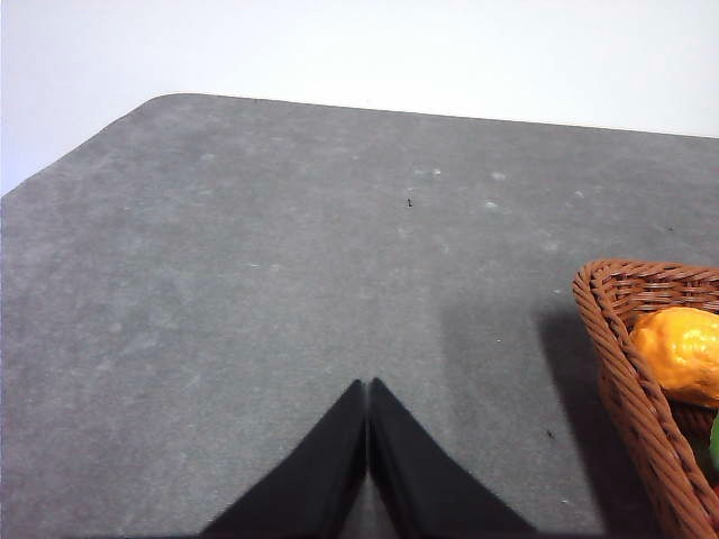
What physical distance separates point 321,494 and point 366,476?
0.147ft

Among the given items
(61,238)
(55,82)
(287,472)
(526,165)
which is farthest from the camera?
(55,82)

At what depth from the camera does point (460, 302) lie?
1.186ft

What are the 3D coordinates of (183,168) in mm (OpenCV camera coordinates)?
(-191, -100, 514)

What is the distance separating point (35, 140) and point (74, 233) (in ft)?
1.636

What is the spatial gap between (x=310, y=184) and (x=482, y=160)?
21.3 cm

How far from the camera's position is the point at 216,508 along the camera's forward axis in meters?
0.223

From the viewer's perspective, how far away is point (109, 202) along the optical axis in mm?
445

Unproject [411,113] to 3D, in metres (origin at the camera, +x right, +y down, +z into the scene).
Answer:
(0.054, -0.222, 0.730)

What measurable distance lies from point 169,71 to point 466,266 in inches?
21.60

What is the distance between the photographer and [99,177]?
1.582 feet

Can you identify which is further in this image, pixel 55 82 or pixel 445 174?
pixel 55 82

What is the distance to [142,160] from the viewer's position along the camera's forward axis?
1.725 ft

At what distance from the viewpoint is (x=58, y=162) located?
19.92 inches

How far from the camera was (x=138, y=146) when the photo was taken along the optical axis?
1.825 ft

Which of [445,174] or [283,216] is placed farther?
[445,174]

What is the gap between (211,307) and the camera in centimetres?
33.7

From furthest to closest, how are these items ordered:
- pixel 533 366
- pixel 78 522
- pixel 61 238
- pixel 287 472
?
pixel 61 238 > pixel 533 366 > pixel 78 522 > pixel 287 472

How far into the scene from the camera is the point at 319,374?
0.294m

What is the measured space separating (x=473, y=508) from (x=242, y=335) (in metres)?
0.262

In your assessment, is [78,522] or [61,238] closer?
[78,522]

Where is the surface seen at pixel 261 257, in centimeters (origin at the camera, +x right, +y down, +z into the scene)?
(-8.6, -0.9, 39.0)

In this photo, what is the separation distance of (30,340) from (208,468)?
0.480 ft
